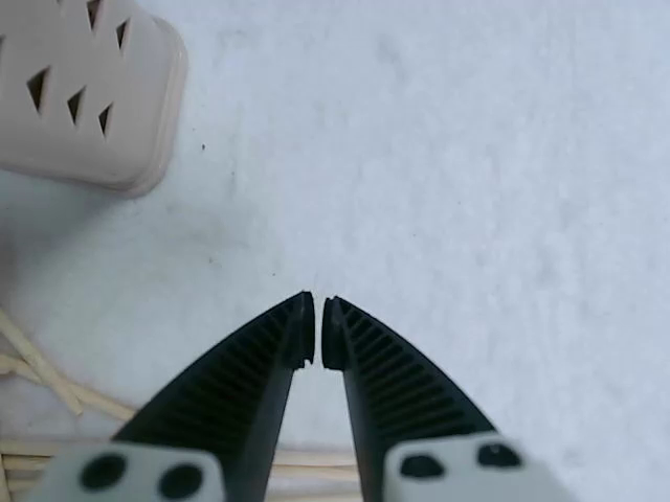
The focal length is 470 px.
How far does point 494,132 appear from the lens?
0.19m

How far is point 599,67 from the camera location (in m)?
0.18

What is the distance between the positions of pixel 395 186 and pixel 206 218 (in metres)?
0.08

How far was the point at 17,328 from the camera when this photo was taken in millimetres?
198

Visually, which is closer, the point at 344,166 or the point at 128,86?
the point at 128,86

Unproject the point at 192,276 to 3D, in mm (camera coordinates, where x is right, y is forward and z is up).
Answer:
(-63, 194, -10)

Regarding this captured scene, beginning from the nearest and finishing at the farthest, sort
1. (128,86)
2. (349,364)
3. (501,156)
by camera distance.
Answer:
(349,364)
(128,86)
(501,156)

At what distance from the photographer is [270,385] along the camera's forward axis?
100mm

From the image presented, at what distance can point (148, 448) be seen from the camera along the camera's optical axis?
7.9 cm

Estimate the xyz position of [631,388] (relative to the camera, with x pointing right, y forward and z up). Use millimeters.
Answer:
(113, 187, -54)

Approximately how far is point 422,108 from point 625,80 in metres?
0.08

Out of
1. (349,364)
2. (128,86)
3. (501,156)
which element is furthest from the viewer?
(501,156)

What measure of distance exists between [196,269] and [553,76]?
16.1cm

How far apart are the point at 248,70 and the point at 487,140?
99 mm

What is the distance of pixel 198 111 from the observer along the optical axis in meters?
0.19

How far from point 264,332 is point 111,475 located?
0.161 feet

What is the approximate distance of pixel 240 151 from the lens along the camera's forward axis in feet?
0.63

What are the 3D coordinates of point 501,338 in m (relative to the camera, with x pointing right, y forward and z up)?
(0.062, 0.189, -0.035)

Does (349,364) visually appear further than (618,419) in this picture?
No

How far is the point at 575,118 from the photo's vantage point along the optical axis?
18.5cm

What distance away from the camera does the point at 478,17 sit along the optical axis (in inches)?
7.29

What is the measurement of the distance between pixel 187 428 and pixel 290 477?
0.409ft

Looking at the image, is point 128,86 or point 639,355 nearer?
point 128,86
